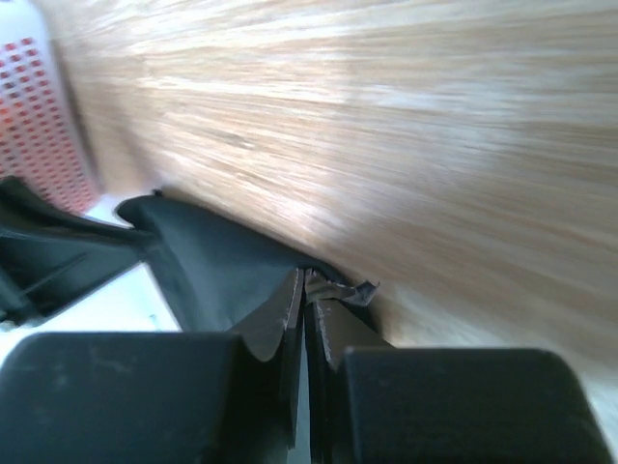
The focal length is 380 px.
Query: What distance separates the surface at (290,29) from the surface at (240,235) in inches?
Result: 4.2
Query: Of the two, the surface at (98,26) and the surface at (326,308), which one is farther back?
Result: surface at (98,26)
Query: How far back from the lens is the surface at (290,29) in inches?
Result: 4.2
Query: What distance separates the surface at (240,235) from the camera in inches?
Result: 7.5
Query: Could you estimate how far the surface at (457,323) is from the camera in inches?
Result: 4.4
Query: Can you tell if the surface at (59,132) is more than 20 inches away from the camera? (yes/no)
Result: No.
